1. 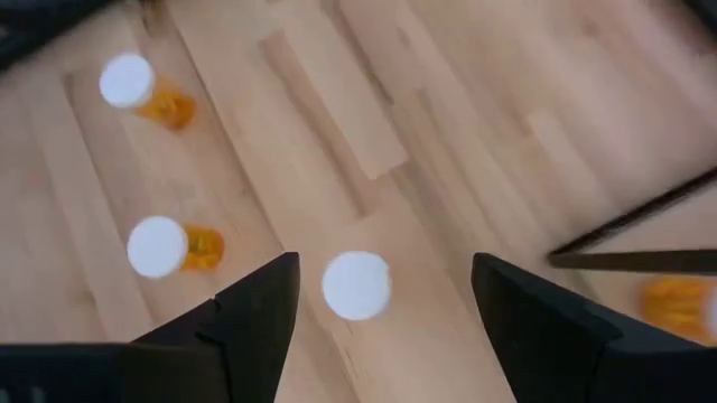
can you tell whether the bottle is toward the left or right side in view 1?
left

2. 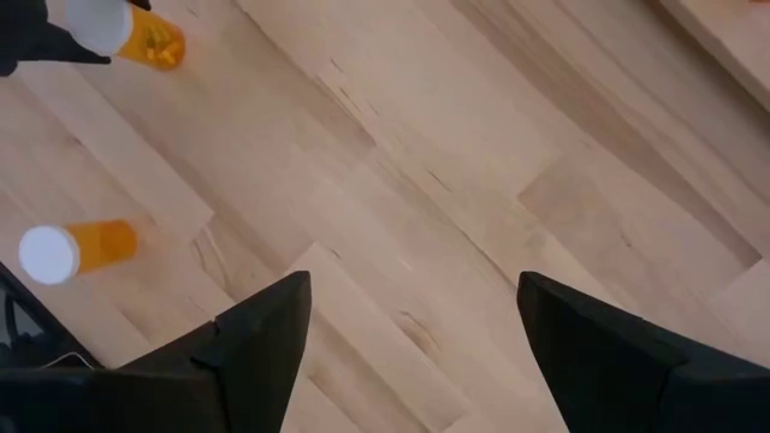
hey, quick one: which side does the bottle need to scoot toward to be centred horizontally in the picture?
right

